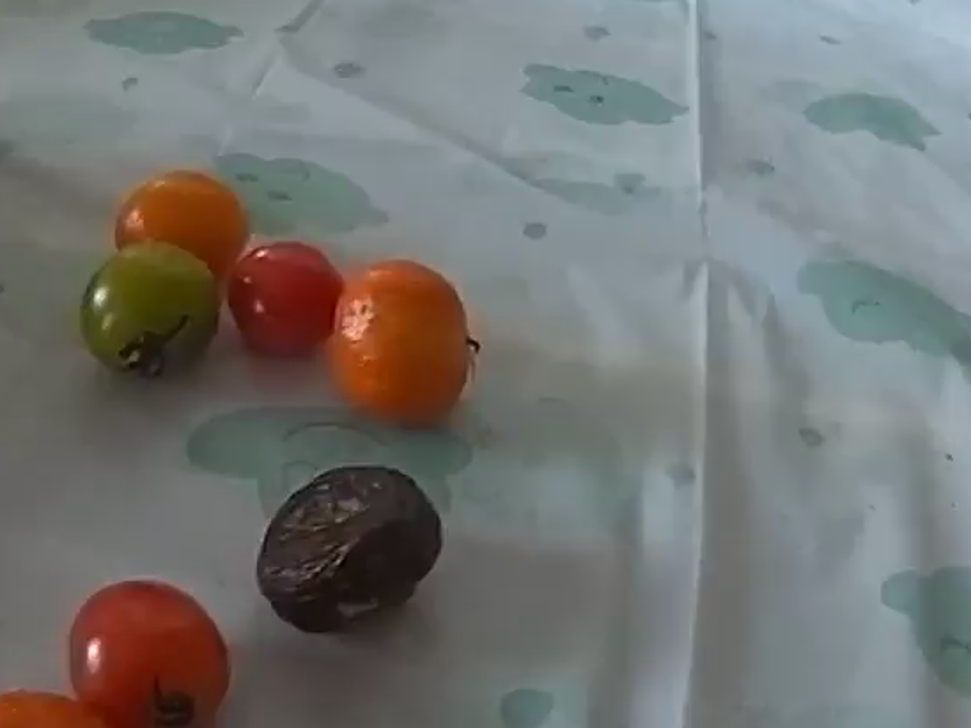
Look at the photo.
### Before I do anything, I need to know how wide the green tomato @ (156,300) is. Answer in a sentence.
I'd say 3.5 cm.

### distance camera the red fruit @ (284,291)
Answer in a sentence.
The camera is 28.2 cm from the red fruit @ (284,291).

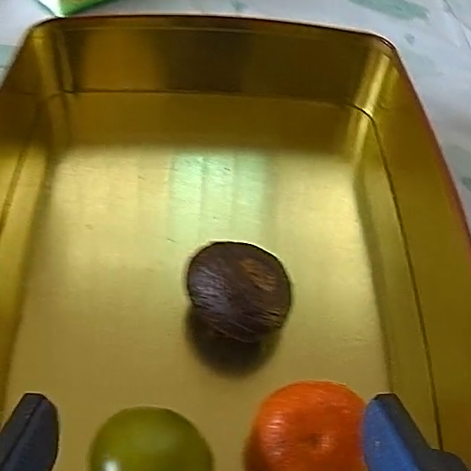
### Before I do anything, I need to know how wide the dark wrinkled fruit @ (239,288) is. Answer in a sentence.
I'd say 3.7 cm.

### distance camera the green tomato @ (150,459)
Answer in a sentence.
The camera is 13.5 cm from the green tomato @ (150,459).

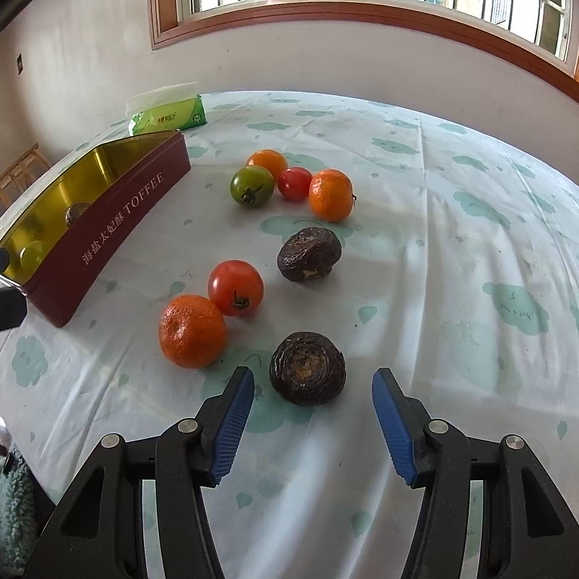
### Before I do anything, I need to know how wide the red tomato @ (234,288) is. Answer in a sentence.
I'd say 3.1 cm.

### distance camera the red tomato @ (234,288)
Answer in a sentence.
The camera is 13.9 cm from the red tomato @ (234,288).

